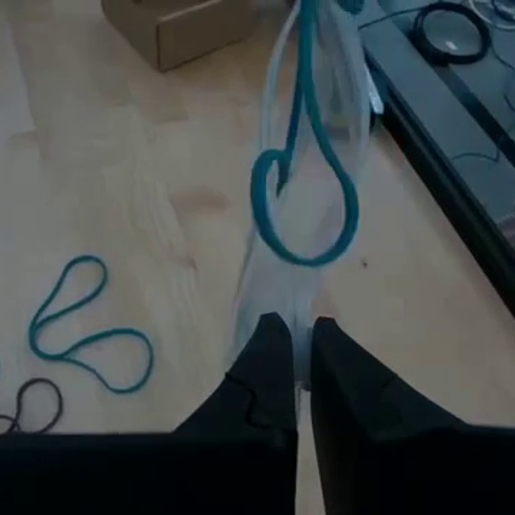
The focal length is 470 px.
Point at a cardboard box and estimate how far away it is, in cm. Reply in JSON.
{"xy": [175, 29], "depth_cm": 40.3}
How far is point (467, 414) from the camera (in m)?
0.309
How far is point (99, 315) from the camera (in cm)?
31.5
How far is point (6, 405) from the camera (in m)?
0.282
